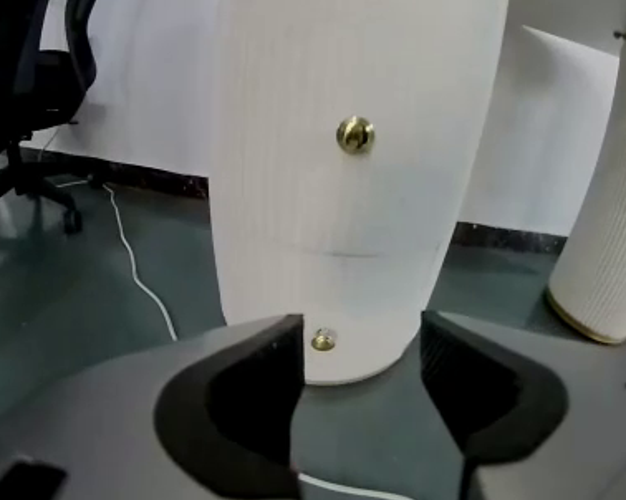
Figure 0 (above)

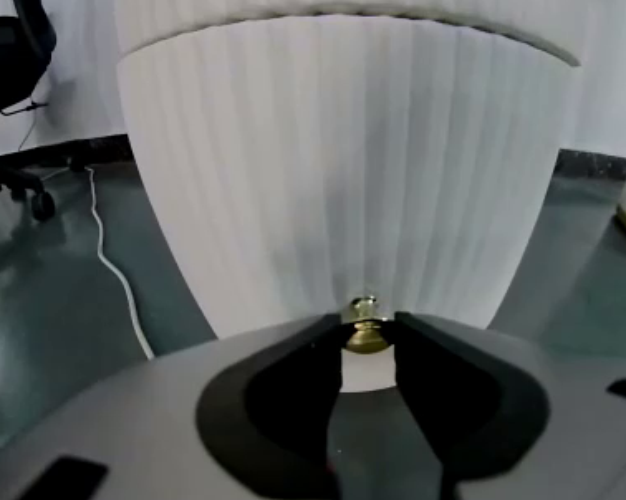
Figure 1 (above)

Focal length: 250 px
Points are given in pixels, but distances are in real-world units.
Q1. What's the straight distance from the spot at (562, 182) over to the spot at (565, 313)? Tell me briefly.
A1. Approximately 46.0 cm.

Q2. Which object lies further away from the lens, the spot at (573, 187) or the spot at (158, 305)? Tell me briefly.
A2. Farther: the spot at (573, 187)

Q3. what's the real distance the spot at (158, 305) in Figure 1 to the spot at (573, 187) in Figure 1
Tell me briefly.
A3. Best guess: 87.0 cm.

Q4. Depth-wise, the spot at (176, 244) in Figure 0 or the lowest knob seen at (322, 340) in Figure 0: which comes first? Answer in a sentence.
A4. The lowest knob seen at (322, 340) in Figure 0 is closer to the camera.

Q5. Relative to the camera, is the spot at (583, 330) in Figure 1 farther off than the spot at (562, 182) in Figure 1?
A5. no

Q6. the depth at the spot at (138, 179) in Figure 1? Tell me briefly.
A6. It's roughly 62.2 cm from the lens.

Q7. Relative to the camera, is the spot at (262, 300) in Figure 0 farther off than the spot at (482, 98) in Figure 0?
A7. yes

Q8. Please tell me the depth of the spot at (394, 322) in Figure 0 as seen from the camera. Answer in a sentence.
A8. The camera is 29.9 cm from the spot at (394, 322) in Figure 0.

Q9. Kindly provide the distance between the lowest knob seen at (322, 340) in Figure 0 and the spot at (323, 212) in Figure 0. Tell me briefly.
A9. About 15.5 cm, straight-line.

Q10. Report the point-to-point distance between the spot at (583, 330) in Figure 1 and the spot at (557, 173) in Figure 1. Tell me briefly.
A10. About 52.1 cm apart.

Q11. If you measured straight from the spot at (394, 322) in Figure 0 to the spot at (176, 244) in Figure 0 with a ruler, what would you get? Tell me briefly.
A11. Close to 59.2 cm.

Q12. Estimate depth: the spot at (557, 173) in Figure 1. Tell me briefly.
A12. I'd say 45.4 cm.

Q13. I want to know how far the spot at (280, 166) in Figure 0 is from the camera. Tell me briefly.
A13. The depth is 19.4 cm.

